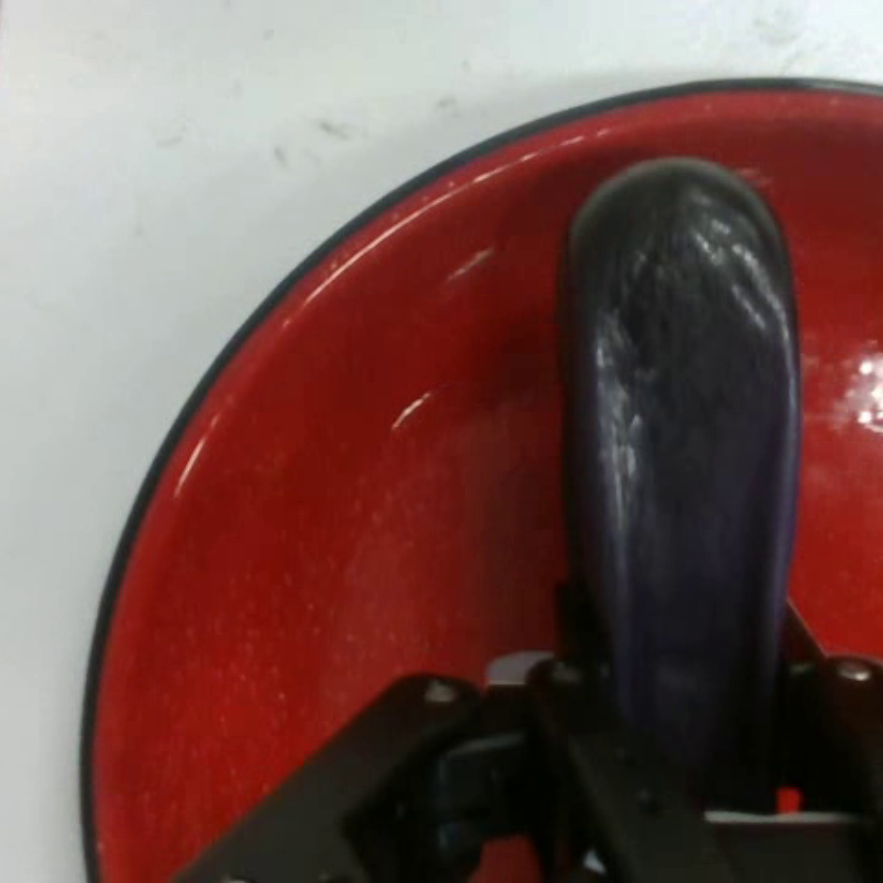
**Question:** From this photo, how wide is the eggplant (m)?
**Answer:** 0.033

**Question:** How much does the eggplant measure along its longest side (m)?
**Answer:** 0.090

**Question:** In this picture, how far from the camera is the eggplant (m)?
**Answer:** 0.156

